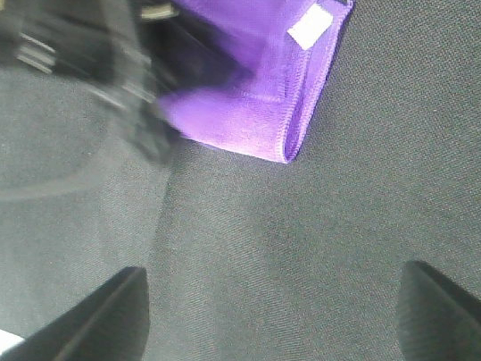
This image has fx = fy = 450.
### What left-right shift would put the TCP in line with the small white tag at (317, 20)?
Roughly 4 centimetres right.

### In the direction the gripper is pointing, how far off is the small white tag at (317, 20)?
22 centimetres ahead.

